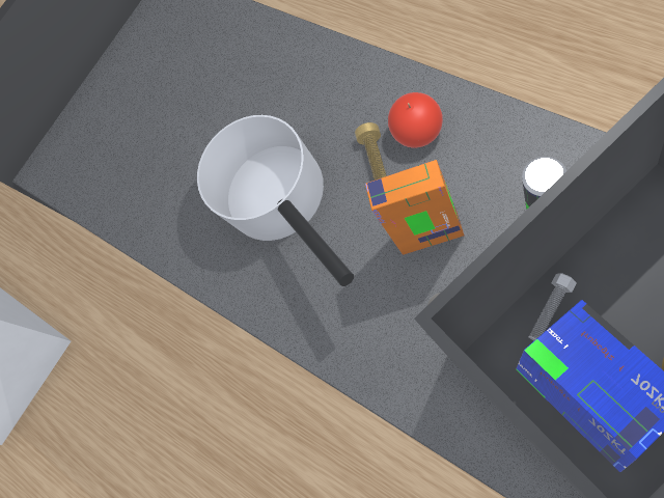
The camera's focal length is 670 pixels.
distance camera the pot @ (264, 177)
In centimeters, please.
108.3 centimeters
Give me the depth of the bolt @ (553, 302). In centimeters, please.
85.6 centimeters
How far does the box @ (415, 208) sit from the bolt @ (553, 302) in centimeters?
22.1 centimeters
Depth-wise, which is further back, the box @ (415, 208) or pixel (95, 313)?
pixel (95, 313)
